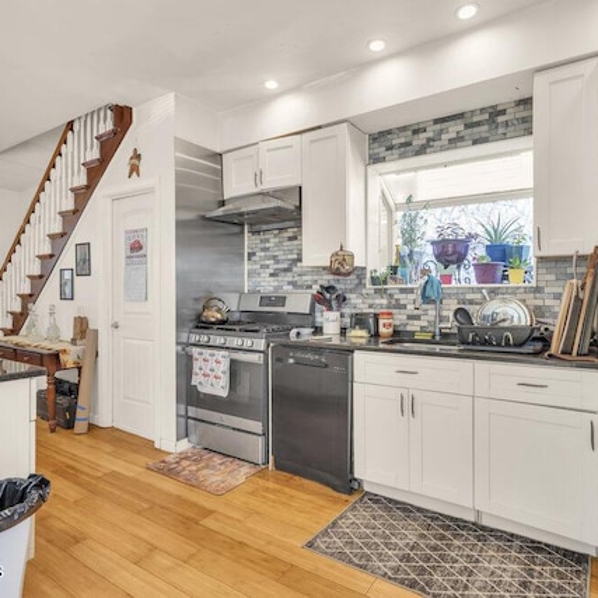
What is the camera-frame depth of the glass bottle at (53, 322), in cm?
411.7
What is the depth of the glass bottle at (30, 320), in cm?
440.2
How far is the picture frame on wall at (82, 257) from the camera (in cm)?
406.2
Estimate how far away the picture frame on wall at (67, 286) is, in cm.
421.9
